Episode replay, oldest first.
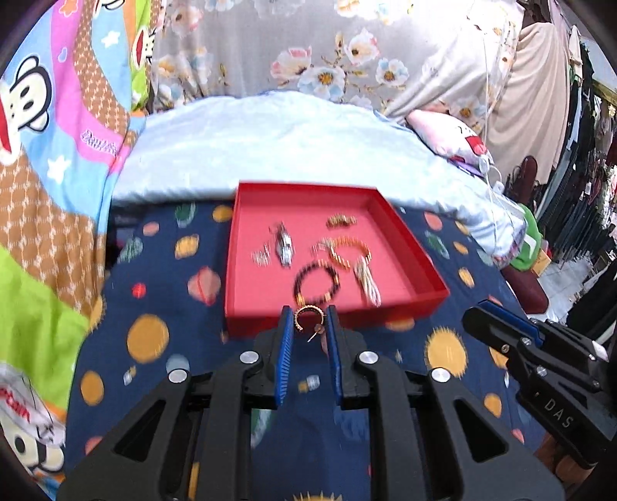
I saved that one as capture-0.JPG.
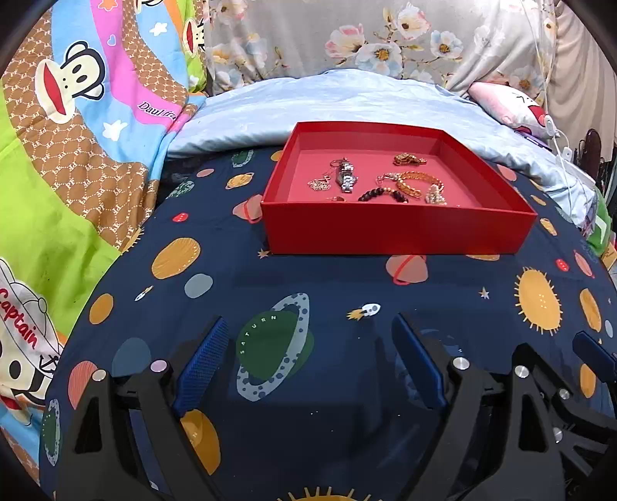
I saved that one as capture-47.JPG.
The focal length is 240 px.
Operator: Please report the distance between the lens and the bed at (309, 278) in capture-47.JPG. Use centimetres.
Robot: 17.1 centimeters.
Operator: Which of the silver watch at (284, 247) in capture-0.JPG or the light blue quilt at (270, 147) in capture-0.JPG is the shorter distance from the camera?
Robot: The silver watch.
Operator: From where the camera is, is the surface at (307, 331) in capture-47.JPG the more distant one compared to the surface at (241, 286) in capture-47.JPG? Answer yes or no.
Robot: No.
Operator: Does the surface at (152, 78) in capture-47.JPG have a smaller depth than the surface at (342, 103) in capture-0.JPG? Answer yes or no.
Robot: Yes.
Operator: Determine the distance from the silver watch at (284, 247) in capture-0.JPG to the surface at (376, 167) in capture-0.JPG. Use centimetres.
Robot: 35.4 centimeters.
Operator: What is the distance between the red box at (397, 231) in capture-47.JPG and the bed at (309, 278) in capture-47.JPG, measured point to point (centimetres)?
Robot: 7.3 centimeters.
